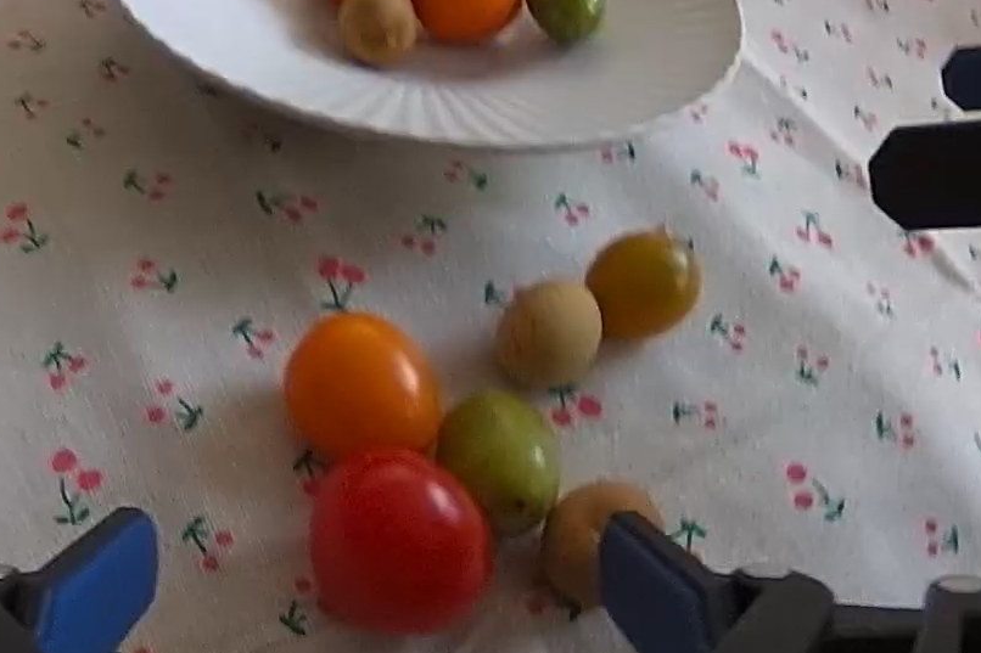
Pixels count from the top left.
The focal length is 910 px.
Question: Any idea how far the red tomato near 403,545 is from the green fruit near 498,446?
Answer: Roughly 0.035 m in a straight line.

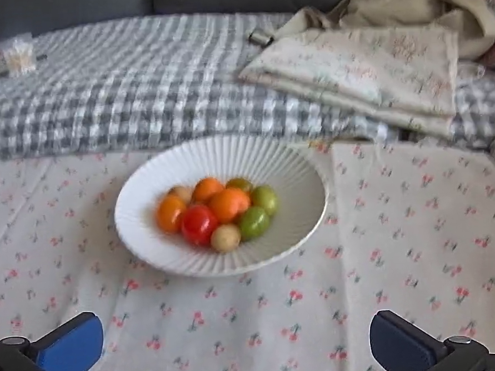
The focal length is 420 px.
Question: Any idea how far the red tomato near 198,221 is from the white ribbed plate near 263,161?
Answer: Roughly 0.126 m in a straight line.

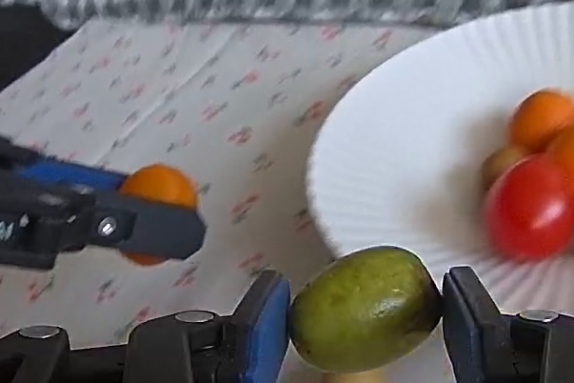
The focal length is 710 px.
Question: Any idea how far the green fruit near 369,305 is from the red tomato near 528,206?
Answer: Roughly 0.126 m in a straight line.

